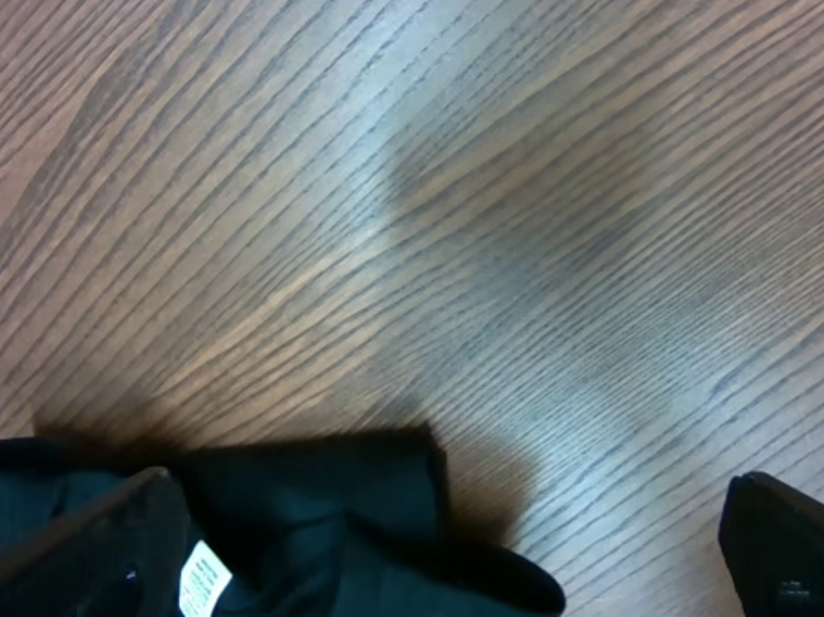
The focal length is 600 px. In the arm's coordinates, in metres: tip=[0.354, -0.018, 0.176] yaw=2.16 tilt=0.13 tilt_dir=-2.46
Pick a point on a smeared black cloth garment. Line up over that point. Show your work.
Smeared black cloth garment: pixel (317, 515)
Where the gripper would land: (459, 242)
Gap right in the picture: about -0.072 m
Gap up in the picture: about -0.143 m
Picture right, in the arm's axes = (cos(yaw), sin(yaw)) = (cos(2.16), sin(2.16)) = (-0.556, 0.831)
Picture up, in the arm's axes = (-sin(yaw), cos(yaw)) = (-0.831, -0.556)
Move = gap right * picture right + gap up * picture up = -0.072 * (-0.556, 0.831) + (-0.143) * (-0.831, -0.556) = (0.159, 0.020) m
Goal = tip + move = (0.354, -0.018) + (0.159, 0.020) = (0.513, 0.002) m
Length of the move = sqrt(0.159^2 + 0.020^2) = 0.160 m
Lined up before the move (within 0.02 m)? 0.160 >= 0.02, so no
